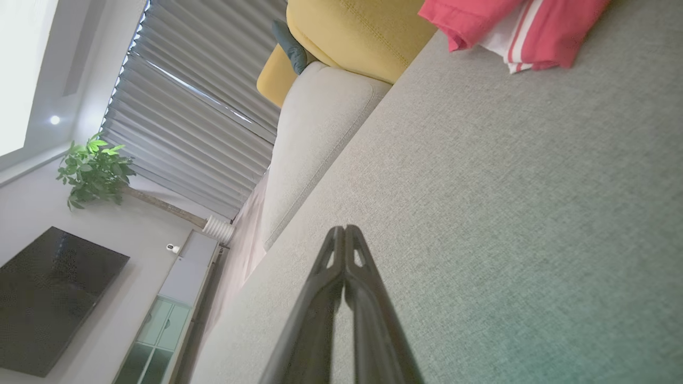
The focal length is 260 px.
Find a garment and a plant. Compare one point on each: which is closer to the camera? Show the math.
Garment: at (512, 26), depth ≈ 18.1 cm
Plant: at (93, 168), depth ≈ 282.9 cm
Depths: 18.1 < 282.9
Answer: garment
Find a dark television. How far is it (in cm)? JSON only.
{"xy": [47, 298], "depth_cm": 196.1}
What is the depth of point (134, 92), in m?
3.276
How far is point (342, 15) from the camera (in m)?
0.480
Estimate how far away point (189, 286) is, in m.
2.596
